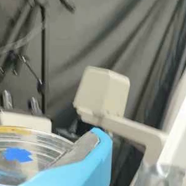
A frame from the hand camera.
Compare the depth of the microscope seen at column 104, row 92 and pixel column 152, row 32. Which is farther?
Pixel column 152, row 32.
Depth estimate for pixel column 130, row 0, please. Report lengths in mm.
About 1084 millimetres.
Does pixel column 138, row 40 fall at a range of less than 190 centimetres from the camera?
Yep.
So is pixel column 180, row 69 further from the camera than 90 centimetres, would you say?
Yep.
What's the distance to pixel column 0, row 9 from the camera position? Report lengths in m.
About 0.829 metres.
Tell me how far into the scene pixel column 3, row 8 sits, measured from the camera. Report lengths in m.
About 0.834 metres.
